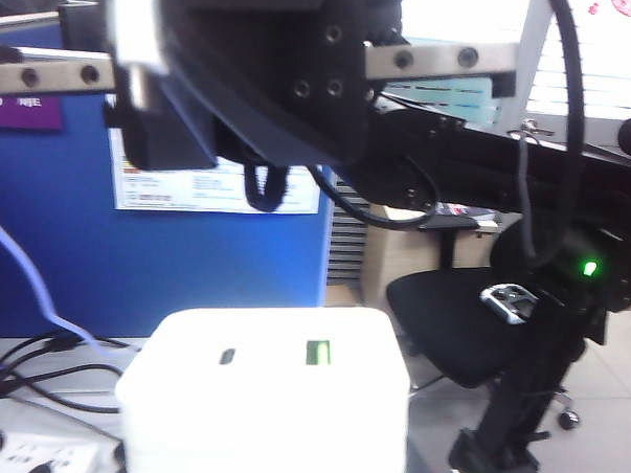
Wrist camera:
* **depth at pixel (239, 122):** 11.1 cm
* **depth at pixel (28, 412):** 60.4 cm
* **depth at pixel (476, 231):** 175.6 cm
* **depth at pixel (363, 245):** 223.0 cm
* **depth at pixel (545, 293):** 41.6 cm
